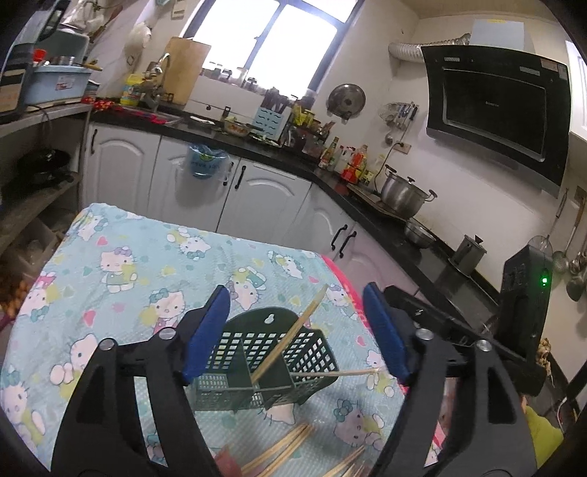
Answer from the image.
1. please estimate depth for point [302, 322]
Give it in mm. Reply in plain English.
In this image, the depth of point [302, 322] is roughly 254 mm.
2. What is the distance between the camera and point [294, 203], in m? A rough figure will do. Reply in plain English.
Point [294, 203] lies at roughly 1.23 m from the camera.
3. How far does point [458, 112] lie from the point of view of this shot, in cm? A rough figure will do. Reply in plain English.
The depth of point [458, 112] is 83 cm.
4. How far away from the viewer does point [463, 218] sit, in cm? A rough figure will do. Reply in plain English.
The distance between the lens and point [463, 218] is 92 cm.
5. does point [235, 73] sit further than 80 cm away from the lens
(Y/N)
Y
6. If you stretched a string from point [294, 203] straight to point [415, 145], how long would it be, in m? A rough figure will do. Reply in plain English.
Going straight from point [294, 203] to point [415, 145] covers 0.91 m.
